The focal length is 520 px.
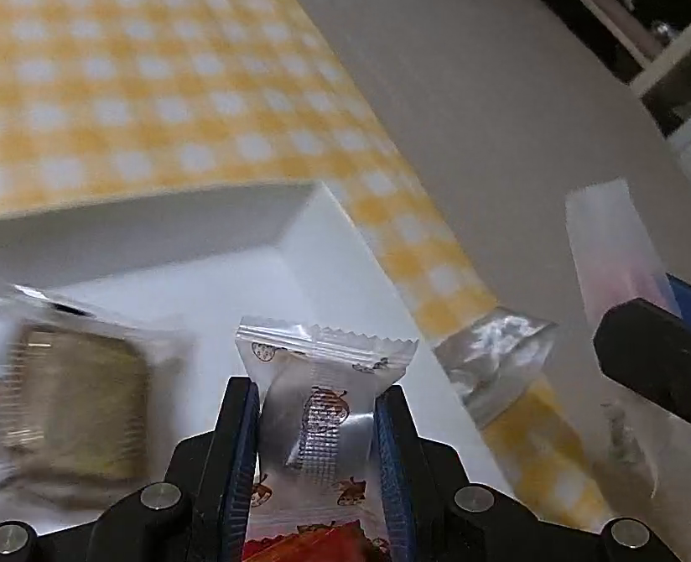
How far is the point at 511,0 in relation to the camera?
0.954 meters

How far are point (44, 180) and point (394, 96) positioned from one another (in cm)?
33.8

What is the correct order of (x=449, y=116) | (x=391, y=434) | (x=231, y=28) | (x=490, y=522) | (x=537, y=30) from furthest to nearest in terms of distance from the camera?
(x=537, y=30) → (x=449, y=116) → (x=231, y=28) → (x=391, y=434) → (x=490, y=522)

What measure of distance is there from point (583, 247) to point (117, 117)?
25.3 centimetres

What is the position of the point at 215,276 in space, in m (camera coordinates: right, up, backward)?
(-0.066, 0.002, -0.264)

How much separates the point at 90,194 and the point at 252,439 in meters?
0.195

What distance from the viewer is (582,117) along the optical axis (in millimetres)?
805

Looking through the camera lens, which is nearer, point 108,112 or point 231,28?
point 108,112

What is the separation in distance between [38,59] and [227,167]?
13.9 cm

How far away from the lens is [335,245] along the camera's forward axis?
0.915 ft

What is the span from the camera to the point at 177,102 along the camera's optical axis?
0.309 m

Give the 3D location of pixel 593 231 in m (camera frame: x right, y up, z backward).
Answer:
(0.089, 0.017, -0.176)

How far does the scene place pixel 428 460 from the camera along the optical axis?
0.303ft

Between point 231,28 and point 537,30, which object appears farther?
point 537,30

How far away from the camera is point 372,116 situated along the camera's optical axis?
1.380 feet

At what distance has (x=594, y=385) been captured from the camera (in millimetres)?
448

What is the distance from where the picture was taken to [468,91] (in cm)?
57.8

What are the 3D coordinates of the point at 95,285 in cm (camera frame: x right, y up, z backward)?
(-11.5, -0.3, -22.7)

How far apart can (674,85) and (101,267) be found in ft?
4.426

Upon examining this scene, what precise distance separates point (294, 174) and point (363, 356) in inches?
9.23

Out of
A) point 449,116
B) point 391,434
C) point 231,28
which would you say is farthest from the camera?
point 449,116

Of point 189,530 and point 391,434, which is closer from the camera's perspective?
point 189,530

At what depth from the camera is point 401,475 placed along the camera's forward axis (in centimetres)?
8.8
